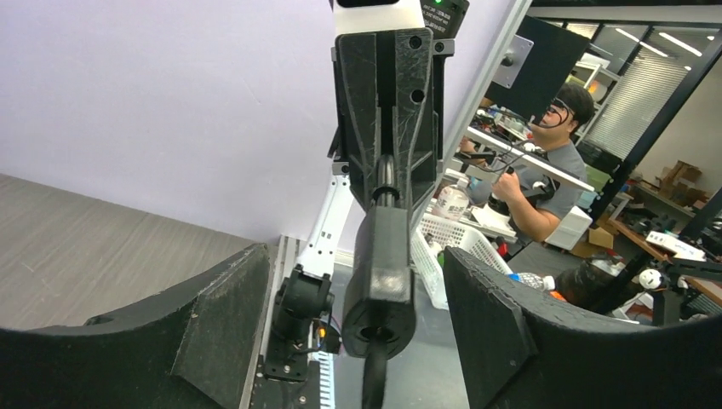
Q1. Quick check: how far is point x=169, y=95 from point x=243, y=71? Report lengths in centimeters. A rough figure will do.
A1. I get 16 centimeters.

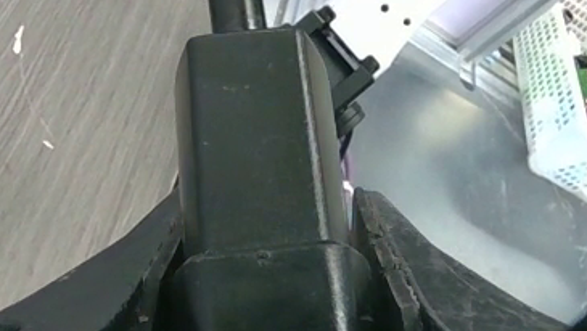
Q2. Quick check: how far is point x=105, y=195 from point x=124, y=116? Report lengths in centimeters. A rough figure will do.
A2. I get 7 centimeters.

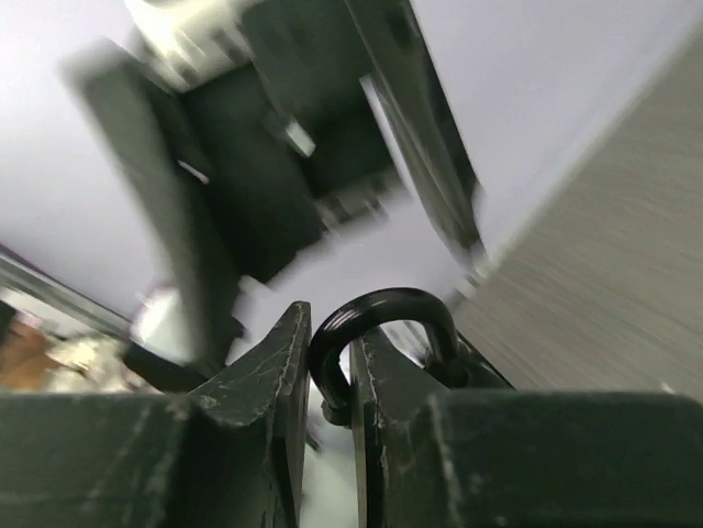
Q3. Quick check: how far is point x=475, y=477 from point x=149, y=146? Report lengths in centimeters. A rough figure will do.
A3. I get 15 centimeters.

